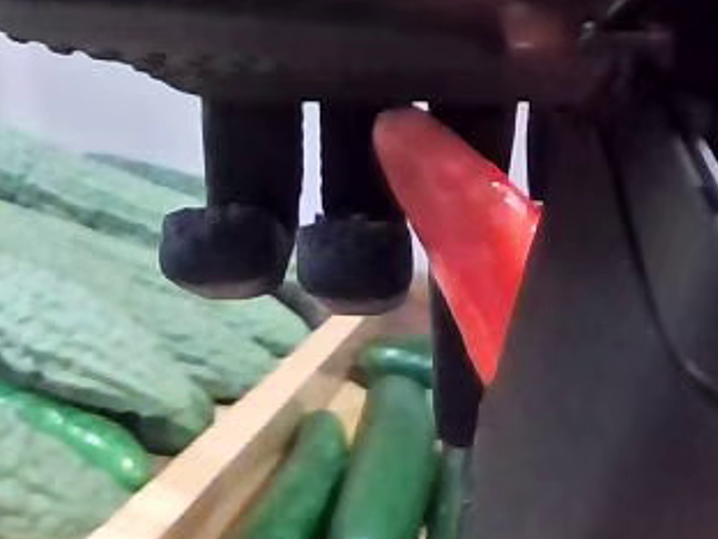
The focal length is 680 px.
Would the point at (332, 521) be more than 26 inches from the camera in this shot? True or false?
false
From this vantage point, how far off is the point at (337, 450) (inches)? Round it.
12 inches
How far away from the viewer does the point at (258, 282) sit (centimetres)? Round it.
14 centimetres
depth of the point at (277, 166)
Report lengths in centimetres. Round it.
13 centimetres
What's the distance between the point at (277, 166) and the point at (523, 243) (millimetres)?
59 millimetres
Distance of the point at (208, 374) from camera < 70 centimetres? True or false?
true
